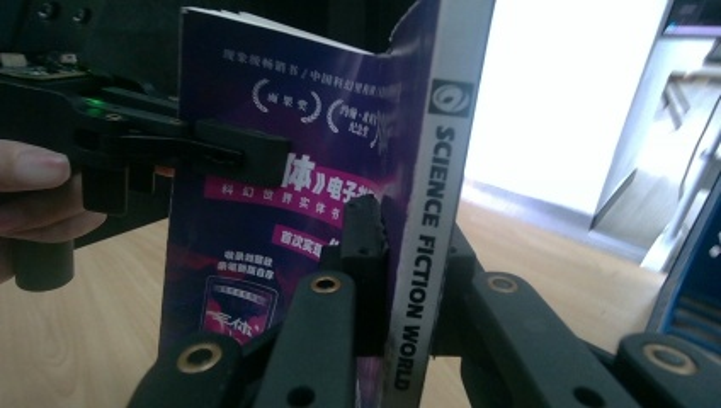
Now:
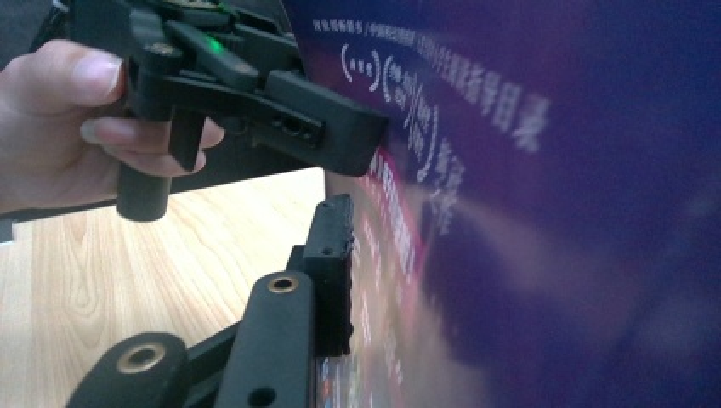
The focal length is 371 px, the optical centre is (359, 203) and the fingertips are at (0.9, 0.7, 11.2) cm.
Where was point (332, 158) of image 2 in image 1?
[254, 176]
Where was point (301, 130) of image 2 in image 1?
[226, 159]
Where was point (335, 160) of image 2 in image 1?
[257, 177]
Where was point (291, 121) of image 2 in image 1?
[218, 154]
